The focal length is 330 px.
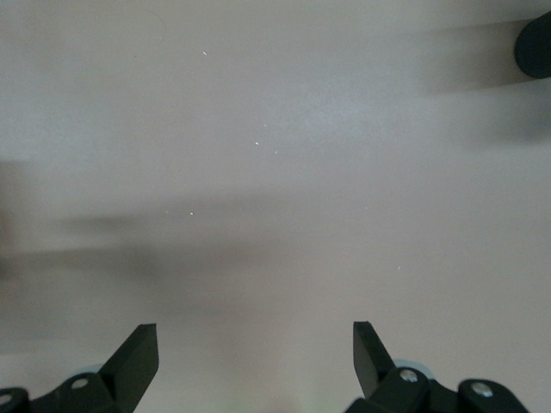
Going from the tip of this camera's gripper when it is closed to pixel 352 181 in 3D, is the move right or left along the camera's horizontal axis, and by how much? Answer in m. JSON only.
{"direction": "right", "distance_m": 0.142}

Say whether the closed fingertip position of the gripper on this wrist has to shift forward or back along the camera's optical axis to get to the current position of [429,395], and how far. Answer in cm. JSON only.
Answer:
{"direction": "back", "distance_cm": 6.5}

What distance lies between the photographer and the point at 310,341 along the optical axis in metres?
0.641

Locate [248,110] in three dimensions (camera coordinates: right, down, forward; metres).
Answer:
(-0.050, -0.166, 0.568)

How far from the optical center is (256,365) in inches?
25.73

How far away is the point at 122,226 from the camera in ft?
2.003

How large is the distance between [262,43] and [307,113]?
136 mm

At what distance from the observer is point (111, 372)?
0.115 meters

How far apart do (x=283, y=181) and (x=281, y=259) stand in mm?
144

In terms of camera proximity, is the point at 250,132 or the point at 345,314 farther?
the point at 345,314

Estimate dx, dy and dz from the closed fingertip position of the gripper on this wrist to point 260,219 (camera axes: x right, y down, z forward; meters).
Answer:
(-0.020, -0.038, 0.437)

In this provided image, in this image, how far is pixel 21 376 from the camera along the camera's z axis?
0.672 m

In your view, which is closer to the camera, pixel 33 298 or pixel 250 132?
pixel 250 132

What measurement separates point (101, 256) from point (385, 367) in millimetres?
629

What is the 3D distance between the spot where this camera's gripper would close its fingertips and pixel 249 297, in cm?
47.9

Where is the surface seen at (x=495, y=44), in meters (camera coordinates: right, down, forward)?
(0.355, -0.267, 0.537)

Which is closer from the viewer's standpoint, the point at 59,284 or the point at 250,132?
the point at 250,132

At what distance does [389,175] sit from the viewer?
1.905 feet

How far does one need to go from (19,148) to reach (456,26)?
777 millimetres

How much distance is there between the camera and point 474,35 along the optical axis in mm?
536

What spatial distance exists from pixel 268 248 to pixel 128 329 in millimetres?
321

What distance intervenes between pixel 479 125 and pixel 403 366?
46.7cm

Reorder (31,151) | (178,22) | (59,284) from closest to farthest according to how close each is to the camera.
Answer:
(178,22) < (31,151) < (59,284)

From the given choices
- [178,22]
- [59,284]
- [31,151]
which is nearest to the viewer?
[178,22]

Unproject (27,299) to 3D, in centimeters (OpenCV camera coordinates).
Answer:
(-48.6, 17.9, 64.2)

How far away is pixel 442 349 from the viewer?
63.7 cm

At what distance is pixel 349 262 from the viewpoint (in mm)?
611
